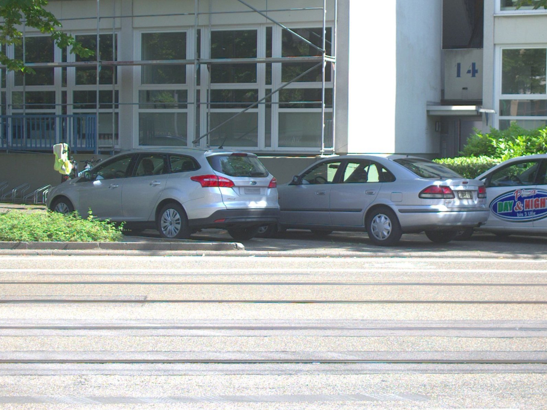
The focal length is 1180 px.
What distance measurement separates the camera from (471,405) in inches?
285

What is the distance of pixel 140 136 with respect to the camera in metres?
28.4

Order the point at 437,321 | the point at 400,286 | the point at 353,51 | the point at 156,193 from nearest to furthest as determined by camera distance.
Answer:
1. the point at 437,321
2. the point at 400,286
3. the point at 156,193
4. the point at 353,51

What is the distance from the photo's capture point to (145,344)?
905 cm

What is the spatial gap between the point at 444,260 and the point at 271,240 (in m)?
3.79

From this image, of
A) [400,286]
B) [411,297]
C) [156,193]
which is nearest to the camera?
[411,297]

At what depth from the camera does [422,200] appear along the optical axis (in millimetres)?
17818

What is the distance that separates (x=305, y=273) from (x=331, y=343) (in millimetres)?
4867

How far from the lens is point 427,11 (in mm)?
30884

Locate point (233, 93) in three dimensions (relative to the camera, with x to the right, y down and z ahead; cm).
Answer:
(-111, -308, 3293)

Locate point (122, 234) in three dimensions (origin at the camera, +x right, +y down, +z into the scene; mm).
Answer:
(-2212, 432, 17225)

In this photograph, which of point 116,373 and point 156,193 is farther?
point 156,193

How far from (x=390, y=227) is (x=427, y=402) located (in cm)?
1113

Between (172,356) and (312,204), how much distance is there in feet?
36.1

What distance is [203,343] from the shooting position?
29.6 feet

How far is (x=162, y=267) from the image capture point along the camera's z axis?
14704mm

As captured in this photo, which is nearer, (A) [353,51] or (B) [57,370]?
(B) [57,370]

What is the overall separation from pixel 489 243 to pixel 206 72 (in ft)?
31.4

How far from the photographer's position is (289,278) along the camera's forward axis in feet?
44.0

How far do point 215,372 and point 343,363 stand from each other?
3.19 feet

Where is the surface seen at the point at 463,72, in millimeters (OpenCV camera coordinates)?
(5356, -3707, 33186)

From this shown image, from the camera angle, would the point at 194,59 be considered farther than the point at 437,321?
Yes

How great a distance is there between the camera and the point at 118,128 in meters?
29.1
